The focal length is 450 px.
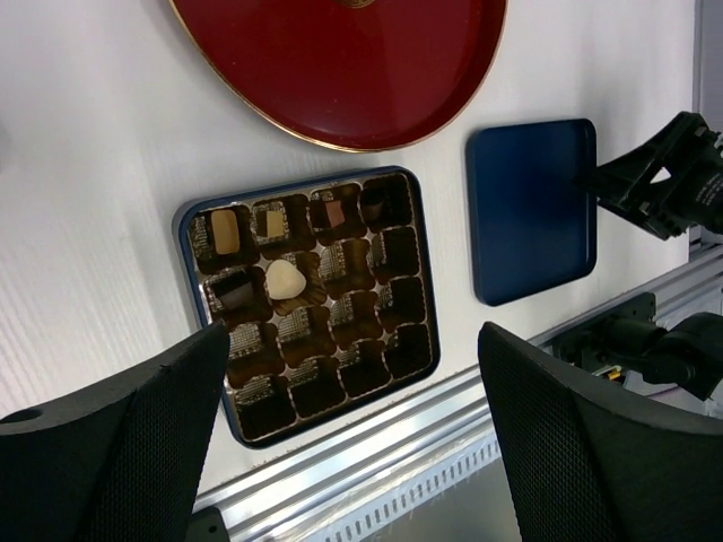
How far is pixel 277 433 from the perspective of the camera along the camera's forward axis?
1.095ft

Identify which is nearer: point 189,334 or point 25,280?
point 25,280

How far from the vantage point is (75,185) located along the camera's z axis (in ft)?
0.959

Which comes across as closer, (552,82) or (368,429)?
(368,429)

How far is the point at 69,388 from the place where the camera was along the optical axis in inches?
12.21

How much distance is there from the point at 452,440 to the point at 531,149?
33.0 cm

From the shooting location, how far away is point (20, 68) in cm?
27.0

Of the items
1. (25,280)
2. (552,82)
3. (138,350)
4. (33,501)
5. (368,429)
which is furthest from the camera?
(552,82)

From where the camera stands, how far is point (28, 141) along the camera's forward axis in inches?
10.90

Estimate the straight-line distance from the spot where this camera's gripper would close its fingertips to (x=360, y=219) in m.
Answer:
0.207

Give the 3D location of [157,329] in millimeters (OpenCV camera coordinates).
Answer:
(-154, 42, 331)

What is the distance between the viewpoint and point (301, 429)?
338 millimetres

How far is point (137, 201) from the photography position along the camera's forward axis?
12.25 inches

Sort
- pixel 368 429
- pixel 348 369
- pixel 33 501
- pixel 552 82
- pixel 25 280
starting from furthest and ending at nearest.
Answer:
pixel 552 82
pixel 368 429
pixel 348 369
pixel 25 280
pixel 33 501

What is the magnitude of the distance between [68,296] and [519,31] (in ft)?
1.533

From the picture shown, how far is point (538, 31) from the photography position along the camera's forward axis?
17.96 inches

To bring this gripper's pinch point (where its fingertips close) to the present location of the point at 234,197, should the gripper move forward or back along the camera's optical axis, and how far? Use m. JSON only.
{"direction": "forward", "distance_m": 0.139}

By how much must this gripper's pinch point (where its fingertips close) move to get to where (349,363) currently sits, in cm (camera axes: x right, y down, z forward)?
(-0.9, 6.4, 26.0)

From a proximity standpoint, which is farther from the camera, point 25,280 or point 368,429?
point 368,429

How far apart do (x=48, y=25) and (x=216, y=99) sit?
0.345 ft

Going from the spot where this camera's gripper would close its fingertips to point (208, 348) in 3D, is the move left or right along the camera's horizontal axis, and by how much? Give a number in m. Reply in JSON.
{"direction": "left", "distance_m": 0.040}

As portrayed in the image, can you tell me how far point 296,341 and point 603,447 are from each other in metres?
0.320

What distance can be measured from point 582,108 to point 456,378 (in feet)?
1.113

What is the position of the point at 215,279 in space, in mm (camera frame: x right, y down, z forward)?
(-106, 4, 319)

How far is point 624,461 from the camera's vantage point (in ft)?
0.220

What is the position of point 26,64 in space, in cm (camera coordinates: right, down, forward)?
(-20.7, -12.9, 27.1)

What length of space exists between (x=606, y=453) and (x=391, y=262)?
333 millimetres
